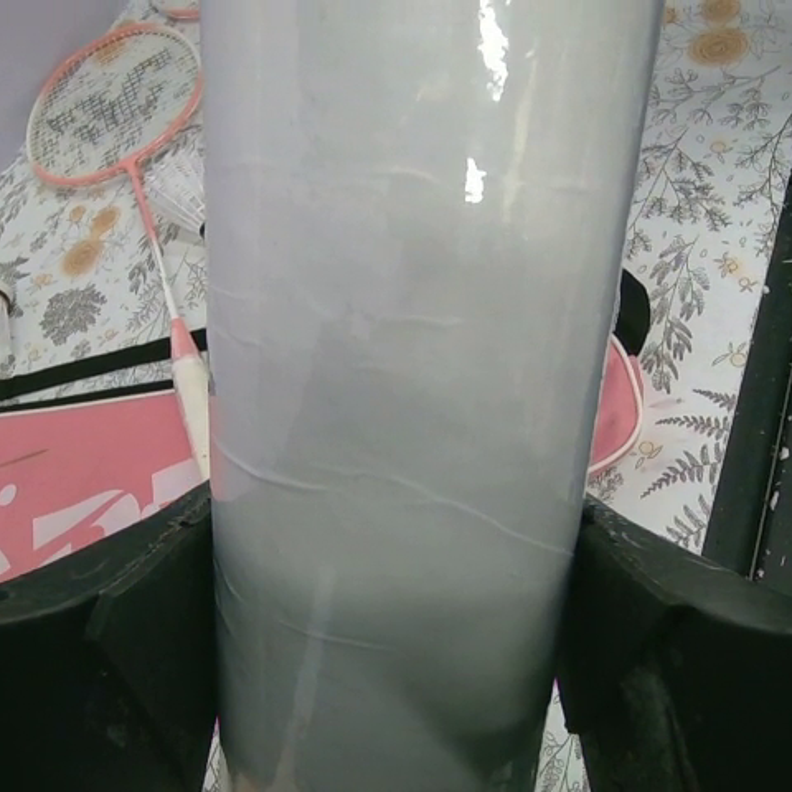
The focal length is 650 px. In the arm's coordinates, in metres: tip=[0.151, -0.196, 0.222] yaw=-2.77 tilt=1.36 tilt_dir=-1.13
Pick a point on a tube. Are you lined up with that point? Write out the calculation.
Tube: at (419, 172)
Spot straight below the gripper: (390, 485)
Offset right in the picture ≈ 0.029 m
Offset up in the picture ≈ 0.003 m
Picture right, in the arm's axes = (cos(yaw), sin(yaw)) = (cos(-2.77), sin(-2.77)) = (-0.932, -0.363)
Picture up, in the arm's axes = (-sin(yaw), cos(yaw)) = (0.363, -0.932)
Move = offset right × picture right + offset up × picture up = 0.029 × (-0.932, -0.363) + 0.003 × (0.363, -0.932) = (-0.026, -0.013) m
Goal = tip + move = (0.151, -0.196) + (-0.026, -0.013) = (0.125, -0.209) m
Distance to move = √((-0.026)² + (-0.013)²) = 0.029 m
Lined up (within 0.02 m)? 0.029 ≥ 0.02, so no
